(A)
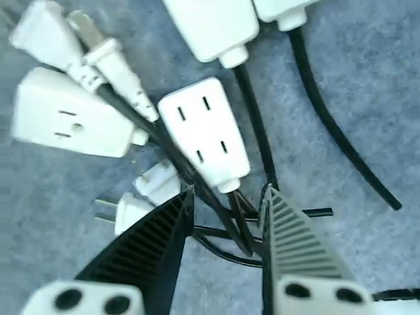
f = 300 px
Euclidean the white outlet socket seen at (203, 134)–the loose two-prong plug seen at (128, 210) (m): 0.07
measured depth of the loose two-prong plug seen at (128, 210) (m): 0.17
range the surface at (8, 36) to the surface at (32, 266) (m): 0.15
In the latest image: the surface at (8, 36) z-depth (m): 0.12
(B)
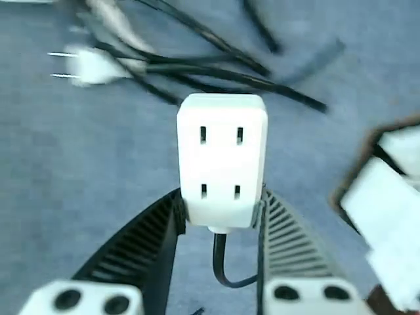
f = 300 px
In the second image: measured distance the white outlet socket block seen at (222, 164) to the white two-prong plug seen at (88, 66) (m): 0.12
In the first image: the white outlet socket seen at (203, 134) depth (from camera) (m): 0.13
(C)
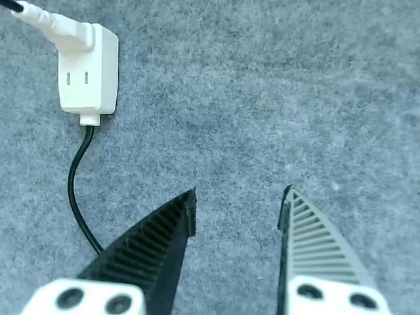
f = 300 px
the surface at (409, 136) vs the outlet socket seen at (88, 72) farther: outlet socket seen at (88, 72)
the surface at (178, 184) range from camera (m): 0.17
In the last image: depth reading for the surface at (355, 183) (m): 0.15
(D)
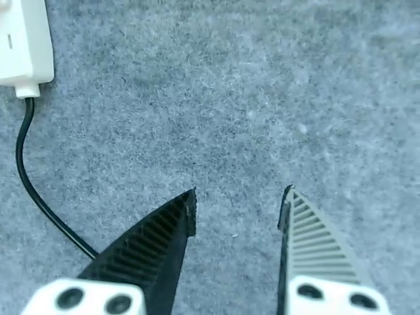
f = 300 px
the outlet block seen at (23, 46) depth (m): 0.14
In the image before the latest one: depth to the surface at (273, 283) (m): 0.16
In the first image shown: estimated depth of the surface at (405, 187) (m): 0.18
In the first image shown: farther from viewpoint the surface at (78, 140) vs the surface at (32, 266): surface at (32, 266)
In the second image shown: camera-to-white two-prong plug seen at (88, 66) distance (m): 0.18
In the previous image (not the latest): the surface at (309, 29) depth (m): 0.15
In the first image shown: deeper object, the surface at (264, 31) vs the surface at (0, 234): surface at (0, 234)
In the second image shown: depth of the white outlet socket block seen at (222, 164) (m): 0.11
